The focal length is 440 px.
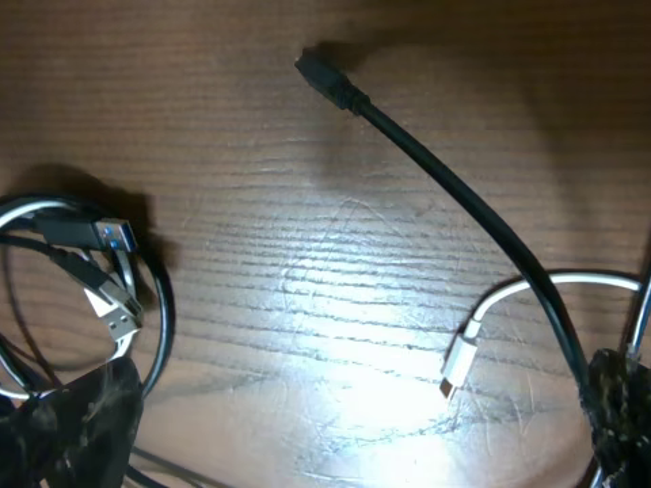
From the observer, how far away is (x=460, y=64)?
0.138 meters

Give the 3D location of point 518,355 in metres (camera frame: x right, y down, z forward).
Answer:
(0.072, 0.042, 0.160)

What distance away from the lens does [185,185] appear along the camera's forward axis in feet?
0.574

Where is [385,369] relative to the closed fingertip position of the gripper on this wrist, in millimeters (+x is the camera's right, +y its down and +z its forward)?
(18, 16, 81)

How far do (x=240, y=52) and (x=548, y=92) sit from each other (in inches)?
4.09

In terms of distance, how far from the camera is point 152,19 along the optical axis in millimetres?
160

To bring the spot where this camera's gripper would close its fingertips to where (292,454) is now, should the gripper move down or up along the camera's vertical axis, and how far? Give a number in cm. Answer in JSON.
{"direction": "down", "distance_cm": 6.1}

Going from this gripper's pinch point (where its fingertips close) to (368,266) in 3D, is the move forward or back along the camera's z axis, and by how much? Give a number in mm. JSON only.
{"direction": "forward", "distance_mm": 70}

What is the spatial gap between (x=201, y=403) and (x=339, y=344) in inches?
2.94

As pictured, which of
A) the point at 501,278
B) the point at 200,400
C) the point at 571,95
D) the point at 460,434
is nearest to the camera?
the point at 571,95

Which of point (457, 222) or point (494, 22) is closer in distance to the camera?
point (494, 22)

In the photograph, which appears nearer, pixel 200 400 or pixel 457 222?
pixel 457 222

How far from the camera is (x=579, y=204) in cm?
14.0

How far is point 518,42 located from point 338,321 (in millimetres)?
116

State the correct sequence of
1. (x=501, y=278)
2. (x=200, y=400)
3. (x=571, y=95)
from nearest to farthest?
(x=571, y=95) → (x=501, y=278) → (x=200, y=400)

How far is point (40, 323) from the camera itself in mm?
215

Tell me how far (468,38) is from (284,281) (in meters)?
0.108

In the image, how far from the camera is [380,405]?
0.181 metres

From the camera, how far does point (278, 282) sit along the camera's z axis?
17.7cm

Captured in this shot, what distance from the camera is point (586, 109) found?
0.432ft

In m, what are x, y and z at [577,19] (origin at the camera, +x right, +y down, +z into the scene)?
(0.076, -0.067, 0.126)

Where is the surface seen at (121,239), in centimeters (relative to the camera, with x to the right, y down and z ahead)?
(-7.8, -0.2, 17.4)

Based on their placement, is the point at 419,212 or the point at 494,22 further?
the point at 419,212

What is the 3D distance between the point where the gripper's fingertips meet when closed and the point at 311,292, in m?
0.082

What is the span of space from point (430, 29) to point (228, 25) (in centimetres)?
6.9

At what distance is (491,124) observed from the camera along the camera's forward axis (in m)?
0.140
